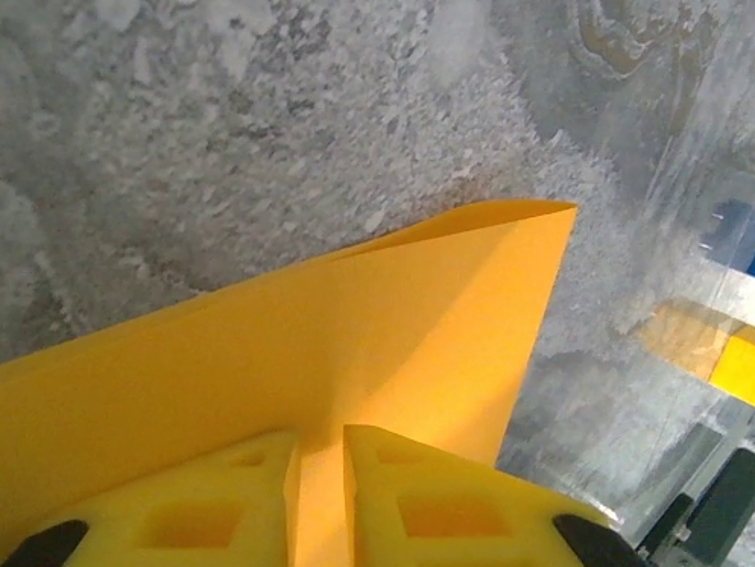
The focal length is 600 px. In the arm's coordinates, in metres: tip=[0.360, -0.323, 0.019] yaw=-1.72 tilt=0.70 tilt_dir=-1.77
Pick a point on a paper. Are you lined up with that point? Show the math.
Paper: pixel (401, 332)
Spot straight below the gripper: (315, 457)
Gap right in the image ≈ 0.016 m
Gap up in the image ≈ 0.018 m
Image right, in the arm's axes = (cos(yaw), sin(yaw)) = (cos(-1.72), sin(-1.72)) = (-0.149, -0.989)
Image up, in the arm's axes = (-sin(yaw), cos(yaw)) = (0.989, -0.149)
Move = gap right × image right + gap up × image up = 0.016 × (-0.149, -0.989) + 0.018 × (0.989, -0.149) = (0.015, -0.019) m
Goal = tip + move = (0.360, -0.323) + (0.015, -0.019) = (0.375, -0.342) m
Distance to move = √(0.015² + (-0.019)²) = 0.024 m
Lined up (within 0.02 m)? 0.024 ≥ 0.02, so no
